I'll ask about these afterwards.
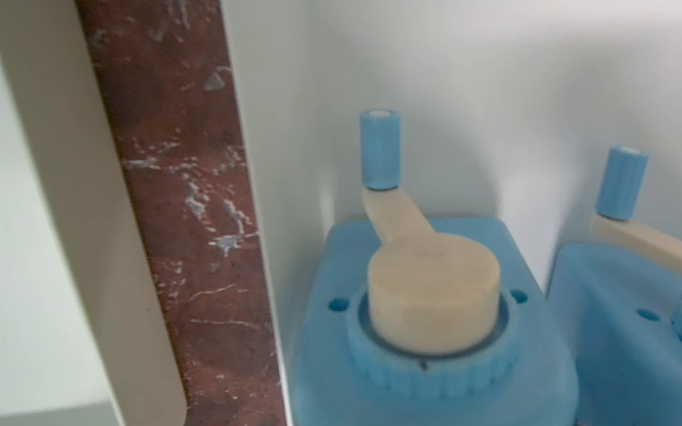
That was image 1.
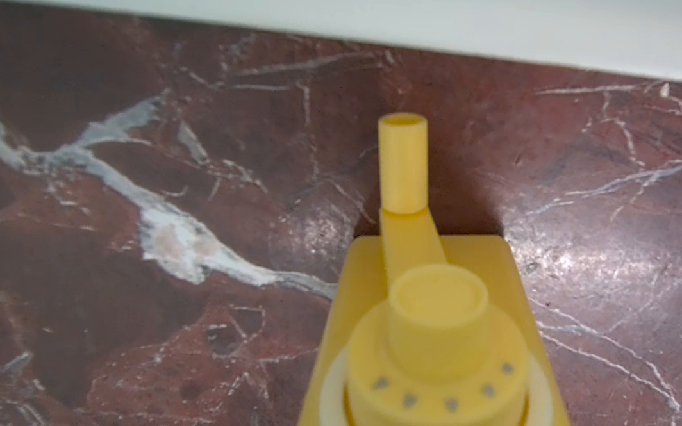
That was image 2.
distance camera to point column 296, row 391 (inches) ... 6.2
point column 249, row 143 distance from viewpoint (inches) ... 4.8
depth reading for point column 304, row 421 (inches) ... 2.9
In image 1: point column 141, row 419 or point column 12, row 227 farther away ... point column 12, row 227
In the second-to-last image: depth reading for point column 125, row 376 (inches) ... 5.2
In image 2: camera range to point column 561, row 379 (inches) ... 5.5
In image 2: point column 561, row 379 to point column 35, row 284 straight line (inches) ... 6.7
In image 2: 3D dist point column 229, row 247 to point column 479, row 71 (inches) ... 3.4
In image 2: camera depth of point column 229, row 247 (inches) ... 5.4
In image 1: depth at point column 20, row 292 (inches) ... 6.5
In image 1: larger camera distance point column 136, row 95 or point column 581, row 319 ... point column 136, row 95
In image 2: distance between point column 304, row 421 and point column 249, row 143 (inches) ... 2.8
